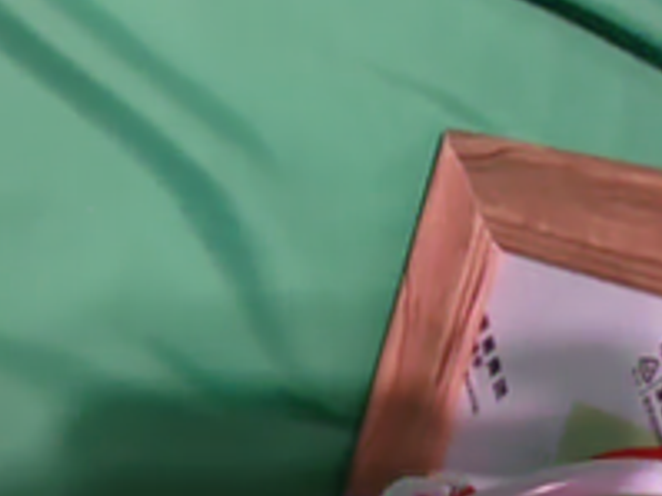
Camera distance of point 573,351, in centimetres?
About 39.0cm from the camera.

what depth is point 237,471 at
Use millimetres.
That's 437mm.

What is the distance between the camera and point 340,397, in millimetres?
Around 442mm.

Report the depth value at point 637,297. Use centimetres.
About 37.4cm.

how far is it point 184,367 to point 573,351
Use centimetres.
Looks like 11.3cm.

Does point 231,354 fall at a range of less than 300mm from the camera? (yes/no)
no

